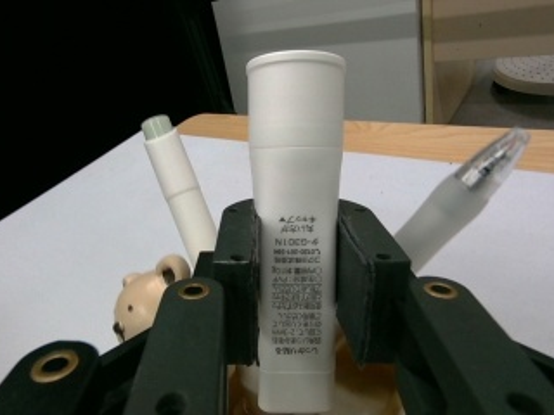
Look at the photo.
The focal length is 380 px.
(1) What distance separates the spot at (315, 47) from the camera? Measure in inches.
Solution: 54.9 in
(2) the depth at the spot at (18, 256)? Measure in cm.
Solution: 33.3 cm
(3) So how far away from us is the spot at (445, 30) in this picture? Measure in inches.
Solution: 46.6 in
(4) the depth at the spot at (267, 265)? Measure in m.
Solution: 0.089 m
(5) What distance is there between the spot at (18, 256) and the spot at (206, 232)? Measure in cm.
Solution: 30.3 cm
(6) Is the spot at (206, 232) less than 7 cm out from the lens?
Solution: no
